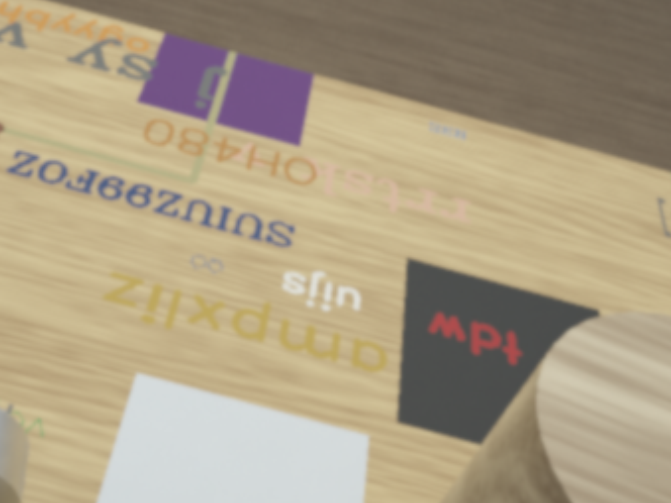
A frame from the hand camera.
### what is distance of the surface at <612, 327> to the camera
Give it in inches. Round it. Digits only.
6

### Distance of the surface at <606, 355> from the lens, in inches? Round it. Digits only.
6

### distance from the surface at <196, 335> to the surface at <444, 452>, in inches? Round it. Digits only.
3

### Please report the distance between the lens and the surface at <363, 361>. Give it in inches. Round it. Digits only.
10

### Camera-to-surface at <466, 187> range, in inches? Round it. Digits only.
12

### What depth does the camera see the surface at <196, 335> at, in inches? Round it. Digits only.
9

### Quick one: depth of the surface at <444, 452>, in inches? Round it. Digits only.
9

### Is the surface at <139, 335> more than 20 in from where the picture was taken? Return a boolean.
false

